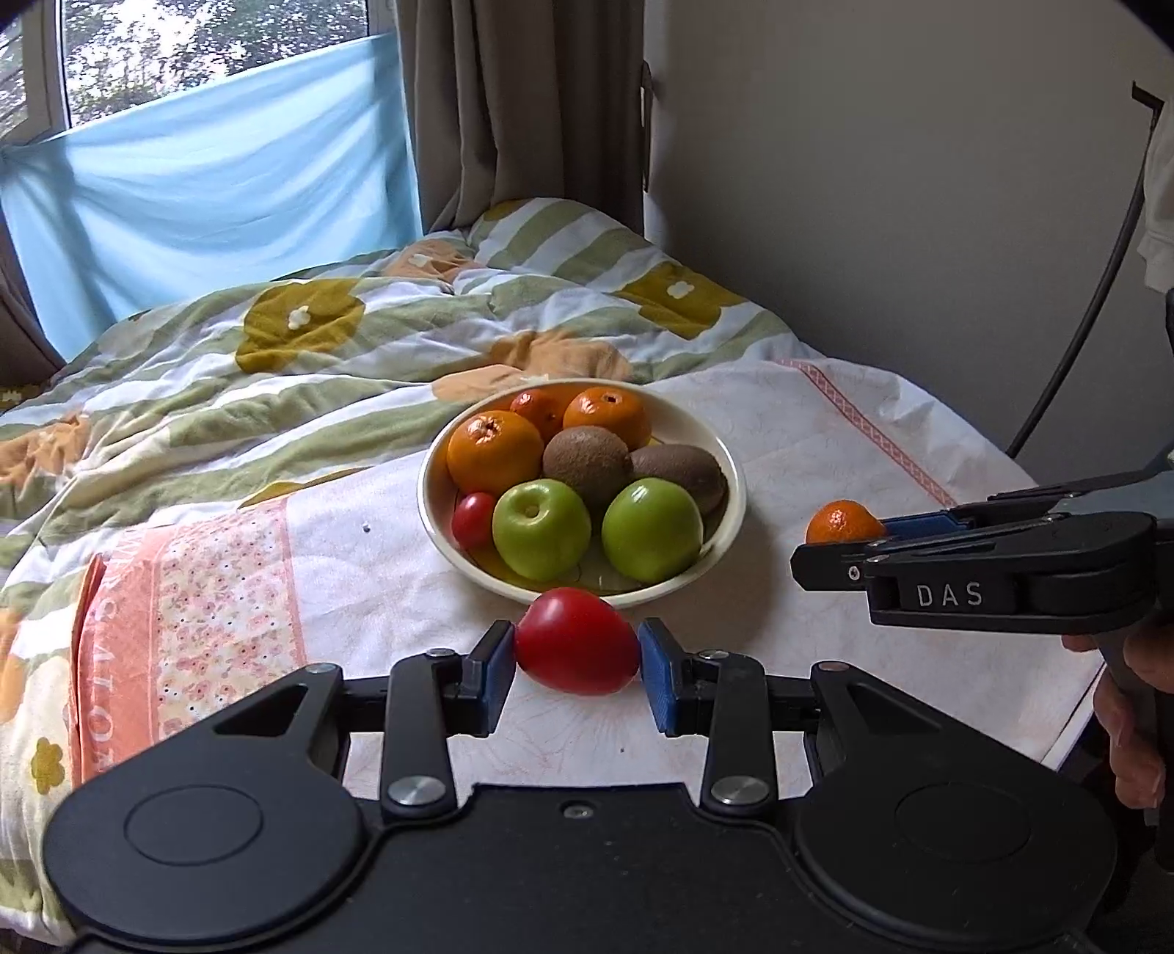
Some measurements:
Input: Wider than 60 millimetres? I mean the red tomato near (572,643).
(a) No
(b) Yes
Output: a
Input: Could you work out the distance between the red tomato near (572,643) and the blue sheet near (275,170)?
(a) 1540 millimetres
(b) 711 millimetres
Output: a
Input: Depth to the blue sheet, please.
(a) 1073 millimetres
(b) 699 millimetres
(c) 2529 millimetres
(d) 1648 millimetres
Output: a
